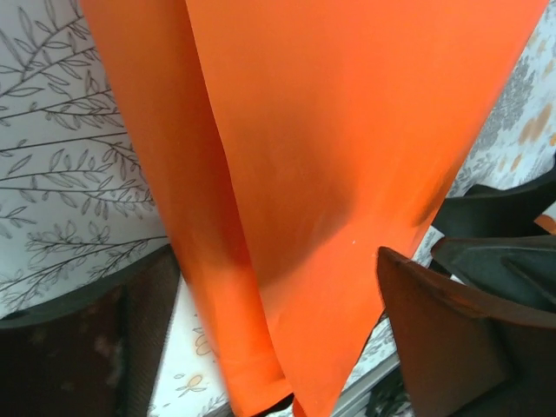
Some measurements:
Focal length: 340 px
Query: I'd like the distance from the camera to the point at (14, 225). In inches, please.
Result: I'd say 4.4 in.
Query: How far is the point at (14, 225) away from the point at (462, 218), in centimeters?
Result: About 28.8 cm apart.
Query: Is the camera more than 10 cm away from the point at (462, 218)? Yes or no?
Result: yes
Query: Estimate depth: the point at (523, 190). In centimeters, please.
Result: I'd estimate 25.9 cm.
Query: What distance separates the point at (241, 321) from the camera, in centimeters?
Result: It's roughly 16.7 cm from the lens.
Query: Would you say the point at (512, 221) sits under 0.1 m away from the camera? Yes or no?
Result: no
